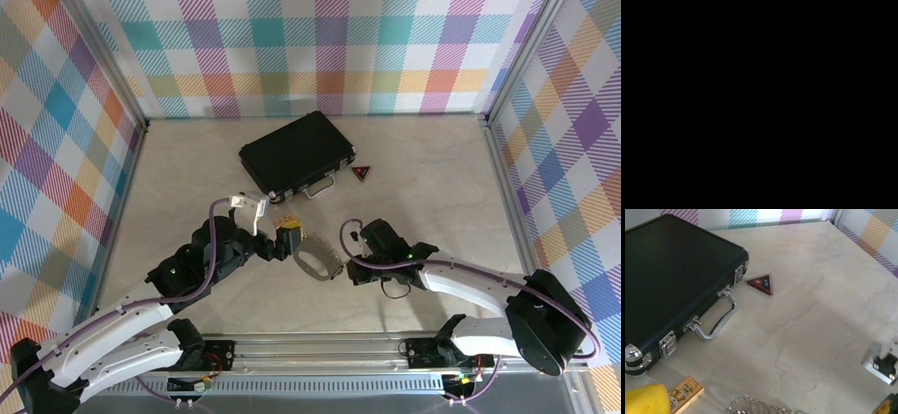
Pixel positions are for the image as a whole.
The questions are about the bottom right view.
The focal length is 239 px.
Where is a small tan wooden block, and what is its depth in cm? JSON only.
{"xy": [684, 394], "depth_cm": 30.9}
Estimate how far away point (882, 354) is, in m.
0.251
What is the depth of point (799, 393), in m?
0.368
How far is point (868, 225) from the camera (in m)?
0.824
